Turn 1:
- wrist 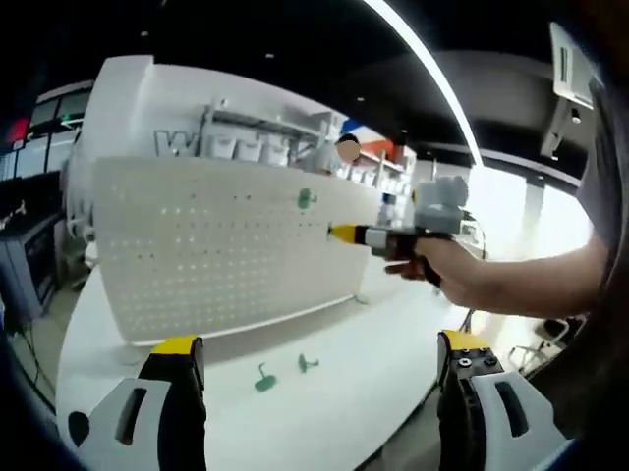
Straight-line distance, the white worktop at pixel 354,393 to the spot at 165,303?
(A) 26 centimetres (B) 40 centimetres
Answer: B
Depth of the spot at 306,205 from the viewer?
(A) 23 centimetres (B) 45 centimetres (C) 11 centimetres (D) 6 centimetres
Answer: B
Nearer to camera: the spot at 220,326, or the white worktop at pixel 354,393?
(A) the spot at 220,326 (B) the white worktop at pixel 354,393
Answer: B
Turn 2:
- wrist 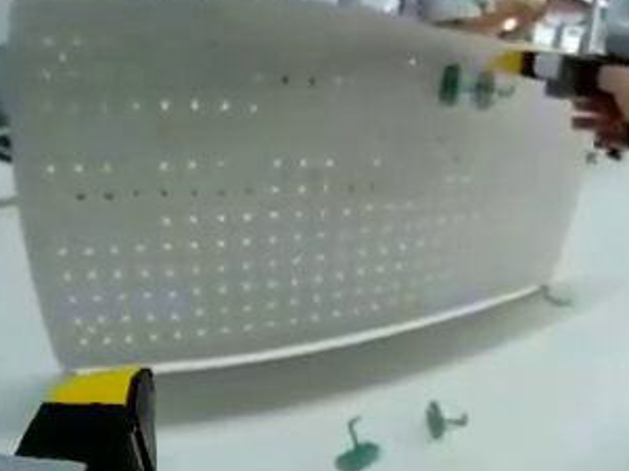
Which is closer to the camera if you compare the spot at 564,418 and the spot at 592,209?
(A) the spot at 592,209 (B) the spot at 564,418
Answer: B
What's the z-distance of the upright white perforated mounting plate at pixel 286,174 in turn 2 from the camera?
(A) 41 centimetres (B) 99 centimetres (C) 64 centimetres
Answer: A
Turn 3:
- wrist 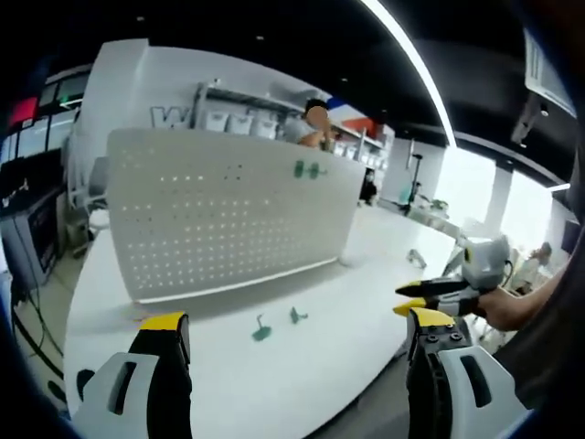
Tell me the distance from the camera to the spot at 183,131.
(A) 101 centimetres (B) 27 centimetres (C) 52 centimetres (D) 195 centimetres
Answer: B
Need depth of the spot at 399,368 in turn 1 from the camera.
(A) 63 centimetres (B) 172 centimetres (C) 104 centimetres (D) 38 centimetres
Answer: D
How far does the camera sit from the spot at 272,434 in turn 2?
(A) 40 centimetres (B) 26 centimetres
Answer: A
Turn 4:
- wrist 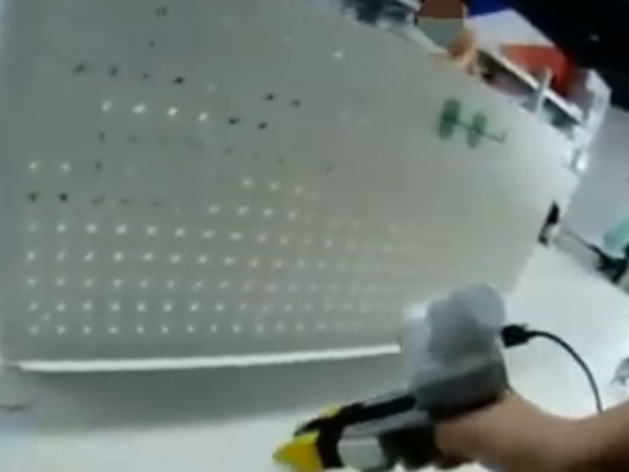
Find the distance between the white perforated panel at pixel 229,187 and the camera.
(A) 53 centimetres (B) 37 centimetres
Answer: B
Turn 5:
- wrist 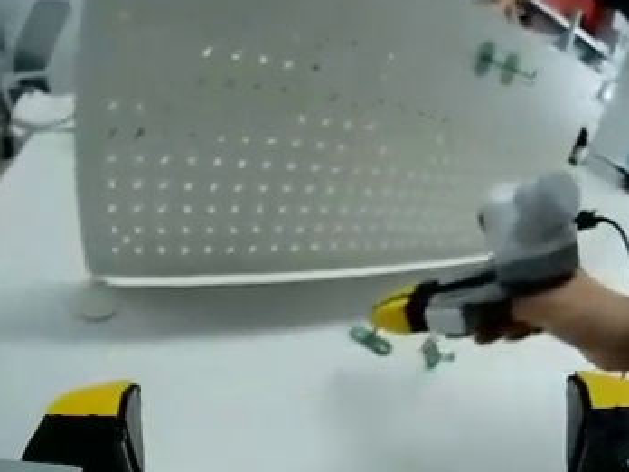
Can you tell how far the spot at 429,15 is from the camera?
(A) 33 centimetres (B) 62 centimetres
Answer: A
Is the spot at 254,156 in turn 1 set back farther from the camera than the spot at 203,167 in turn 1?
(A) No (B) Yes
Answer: B
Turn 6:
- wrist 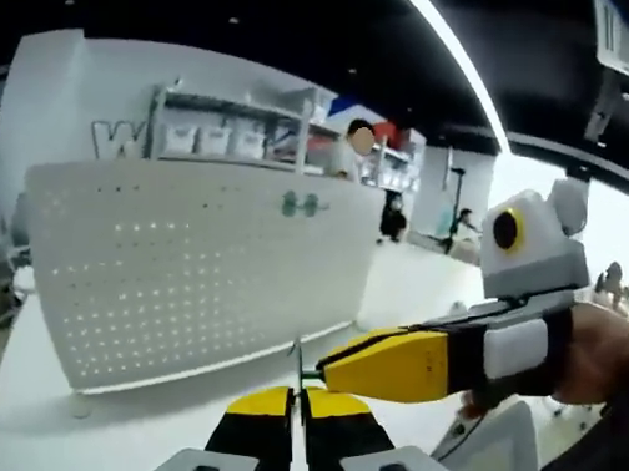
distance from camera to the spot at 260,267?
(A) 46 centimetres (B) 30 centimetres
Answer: A
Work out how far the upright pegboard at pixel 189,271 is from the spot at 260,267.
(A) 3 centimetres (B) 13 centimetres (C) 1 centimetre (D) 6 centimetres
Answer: B
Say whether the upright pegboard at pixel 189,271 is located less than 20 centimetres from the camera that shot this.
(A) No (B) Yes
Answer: A
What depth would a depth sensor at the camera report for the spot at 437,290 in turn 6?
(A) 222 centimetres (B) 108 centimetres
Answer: B
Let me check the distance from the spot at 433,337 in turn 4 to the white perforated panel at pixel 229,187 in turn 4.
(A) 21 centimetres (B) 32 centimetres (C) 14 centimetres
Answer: A
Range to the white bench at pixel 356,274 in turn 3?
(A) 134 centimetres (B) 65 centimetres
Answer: B
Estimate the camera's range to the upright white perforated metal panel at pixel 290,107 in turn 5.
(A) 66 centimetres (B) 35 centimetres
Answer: B
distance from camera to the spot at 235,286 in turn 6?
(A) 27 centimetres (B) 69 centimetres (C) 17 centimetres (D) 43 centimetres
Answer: D
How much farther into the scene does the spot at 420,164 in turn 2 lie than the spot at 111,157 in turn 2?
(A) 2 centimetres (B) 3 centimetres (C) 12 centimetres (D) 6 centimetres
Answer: C
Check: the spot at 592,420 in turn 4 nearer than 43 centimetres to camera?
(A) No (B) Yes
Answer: B
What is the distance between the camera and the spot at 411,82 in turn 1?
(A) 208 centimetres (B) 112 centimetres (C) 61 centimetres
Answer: A
